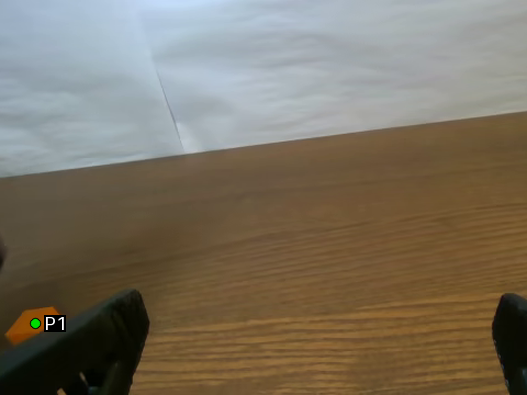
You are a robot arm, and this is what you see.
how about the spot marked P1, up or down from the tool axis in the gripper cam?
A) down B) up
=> A
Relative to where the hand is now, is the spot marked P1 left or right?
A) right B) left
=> B
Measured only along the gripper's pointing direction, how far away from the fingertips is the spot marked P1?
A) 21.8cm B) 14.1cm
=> B
